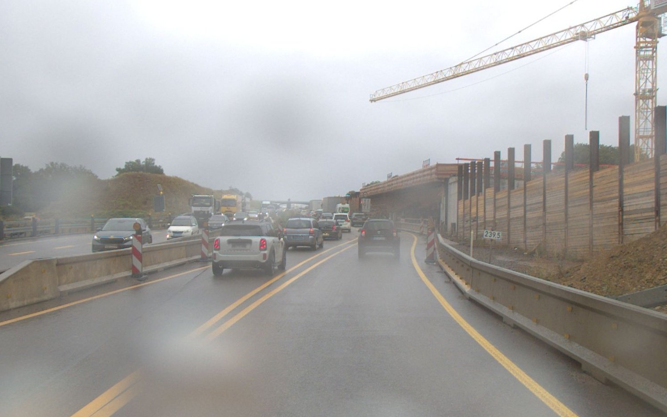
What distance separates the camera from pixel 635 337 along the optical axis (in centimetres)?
837

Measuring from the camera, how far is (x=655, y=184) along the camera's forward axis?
29586 mm

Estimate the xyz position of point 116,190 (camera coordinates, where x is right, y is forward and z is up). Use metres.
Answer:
(-5.86, 19.54, 0.46)

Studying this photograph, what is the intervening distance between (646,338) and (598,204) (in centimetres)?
2955

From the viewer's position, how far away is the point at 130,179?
19.7m

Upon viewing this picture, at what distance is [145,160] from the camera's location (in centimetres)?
1979

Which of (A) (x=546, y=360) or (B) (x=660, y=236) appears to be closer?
(A) (x=546, y=360)

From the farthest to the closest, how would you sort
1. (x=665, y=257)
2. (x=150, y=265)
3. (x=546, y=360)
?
(x=150, y=265), (x=665, y=257), (x=546, y=360)

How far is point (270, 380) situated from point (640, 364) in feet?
11.7

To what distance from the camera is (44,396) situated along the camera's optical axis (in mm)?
10711

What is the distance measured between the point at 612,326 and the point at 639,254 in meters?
10.0

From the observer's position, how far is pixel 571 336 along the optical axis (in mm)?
8965

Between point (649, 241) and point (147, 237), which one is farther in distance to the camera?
point (147, 237)

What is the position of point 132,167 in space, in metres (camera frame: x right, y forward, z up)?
(-5.47, 19.73, 1.06)

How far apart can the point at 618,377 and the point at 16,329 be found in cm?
835

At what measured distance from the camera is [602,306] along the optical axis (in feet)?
26.5

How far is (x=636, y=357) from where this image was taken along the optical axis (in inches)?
280

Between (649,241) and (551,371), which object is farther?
(649,241)

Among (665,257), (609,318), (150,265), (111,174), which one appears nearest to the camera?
(609,318)

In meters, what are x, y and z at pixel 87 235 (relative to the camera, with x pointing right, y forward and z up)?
(-6.64, 19.49, -0.70)

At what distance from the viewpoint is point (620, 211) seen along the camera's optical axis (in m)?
32.3

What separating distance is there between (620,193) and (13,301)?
2706 centimetres

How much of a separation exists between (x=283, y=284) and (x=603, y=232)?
21.1m
